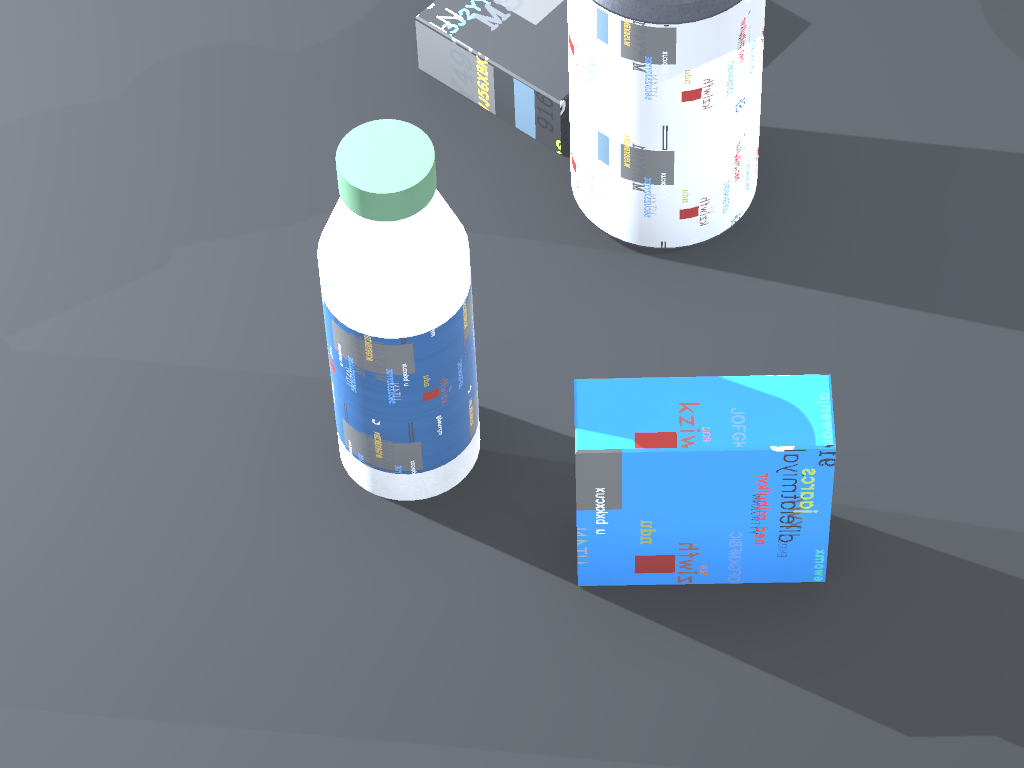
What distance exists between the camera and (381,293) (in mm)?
1038

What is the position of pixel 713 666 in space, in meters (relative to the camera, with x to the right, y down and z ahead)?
(0.064, 0.090, 1.078)

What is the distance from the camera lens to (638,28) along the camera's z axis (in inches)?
43.02

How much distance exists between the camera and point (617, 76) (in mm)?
1115

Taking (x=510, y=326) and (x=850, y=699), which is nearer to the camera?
(x=850, y=699)

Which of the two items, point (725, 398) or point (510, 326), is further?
point (510, 326)

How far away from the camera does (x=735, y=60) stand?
43.90 inches

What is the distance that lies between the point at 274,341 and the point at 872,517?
0.707ft

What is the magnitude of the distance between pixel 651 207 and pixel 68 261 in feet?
0.68

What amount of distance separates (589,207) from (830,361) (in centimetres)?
10.2

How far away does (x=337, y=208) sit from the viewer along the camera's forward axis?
1039 millimetres

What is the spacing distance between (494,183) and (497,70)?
1.58 inches

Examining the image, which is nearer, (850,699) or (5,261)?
(850,699)

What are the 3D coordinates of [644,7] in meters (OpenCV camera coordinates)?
(0.043, -0.122, 1.089)

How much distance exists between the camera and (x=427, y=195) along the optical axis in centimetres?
102.2

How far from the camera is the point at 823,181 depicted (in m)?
1.20

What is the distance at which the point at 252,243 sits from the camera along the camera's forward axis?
1.19 m
